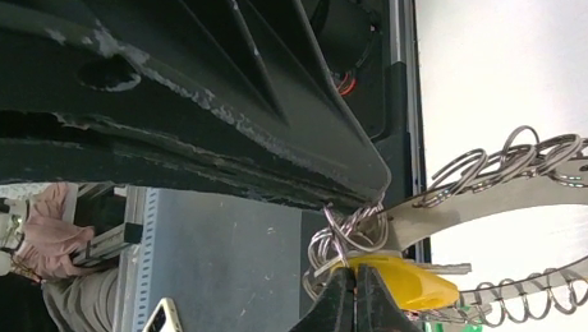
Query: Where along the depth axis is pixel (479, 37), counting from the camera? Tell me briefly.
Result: The depth is 40.6 cm.
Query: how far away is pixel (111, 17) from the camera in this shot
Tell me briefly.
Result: Roughly 11.0 cm from the viewpoint.
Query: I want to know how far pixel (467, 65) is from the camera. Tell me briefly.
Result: 41.0 cm, roughly.
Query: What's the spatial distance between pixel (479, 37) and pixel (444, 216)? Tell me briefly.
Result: roughly 29.0 cm
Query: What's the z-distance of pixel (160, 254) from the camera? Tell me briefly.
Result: 76.9 cm, roughly.
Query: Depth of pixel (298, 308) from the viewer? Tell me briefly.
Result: Roughly 50.2 cm from the viewpoint.
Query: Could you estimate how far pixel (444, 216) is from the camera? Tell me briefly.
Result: Around 15.5 cm.
